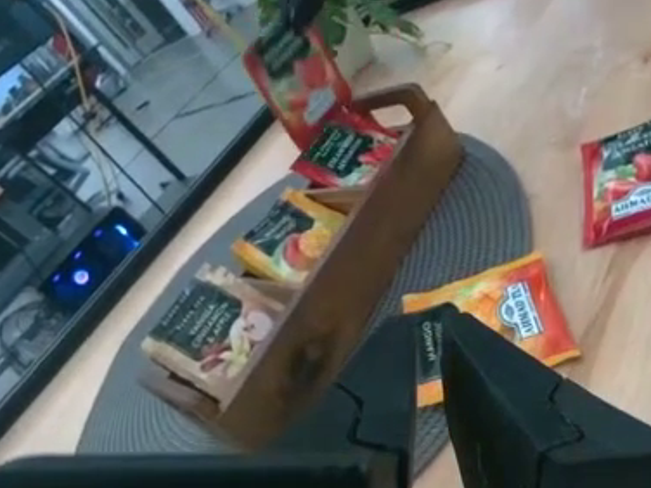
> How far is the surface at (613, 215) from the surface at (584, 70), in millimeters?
approx. 153 millimeters
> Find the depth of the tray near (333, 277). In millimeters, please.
approx. 312 millimeters
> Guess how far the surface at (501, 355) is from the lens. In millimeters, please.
approx. 82 millimeters
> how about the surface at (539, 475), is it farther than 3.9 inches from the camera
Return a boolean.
false
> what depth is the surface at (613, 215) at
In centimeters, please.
approx. 25.9 centimeters
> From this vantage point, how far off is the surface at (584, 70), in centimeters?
approx. 36.5 centimeters
